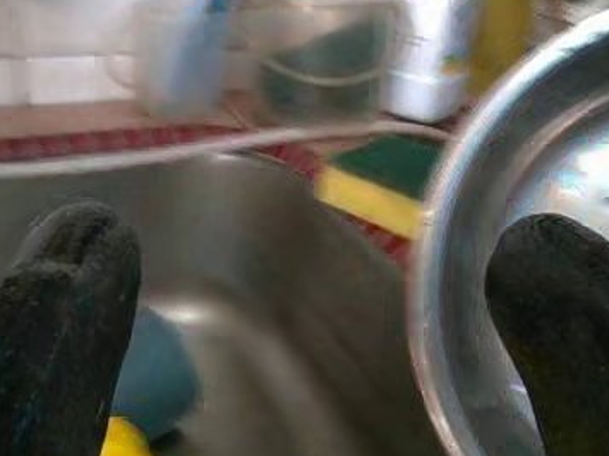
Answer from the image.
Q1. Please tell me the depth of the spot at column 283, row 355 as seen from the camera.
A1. In camera coordinates, the spot at column 283, row 355 has a depth of 48.1 centimeters.

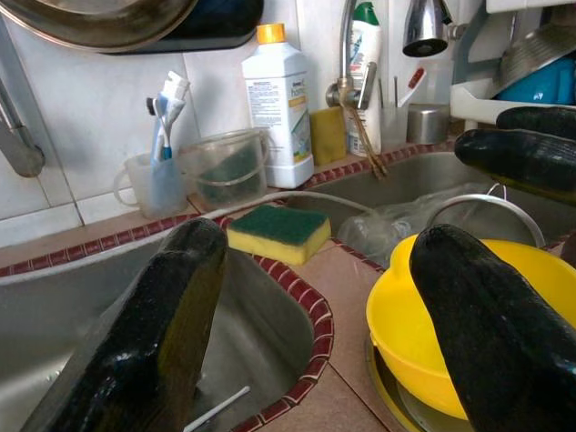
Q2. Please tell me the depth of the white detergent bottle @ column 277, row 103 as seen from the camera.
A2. In camera coordinates, the white detergent bottle @ column 277, row 103 has a depth of 49.6 centimeters.

